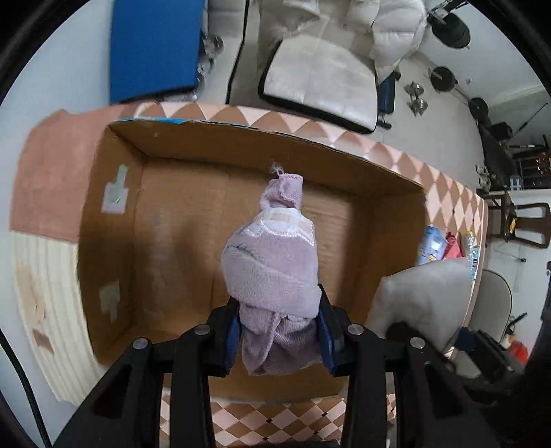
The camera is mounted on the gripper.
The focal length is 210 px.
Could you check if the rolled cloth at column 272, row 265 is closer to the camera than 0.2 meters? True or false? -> True.
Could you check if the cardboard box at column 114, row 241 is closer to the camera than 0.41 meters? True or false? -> True.
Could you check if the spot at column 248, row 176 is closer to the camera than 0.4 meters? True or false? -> True.
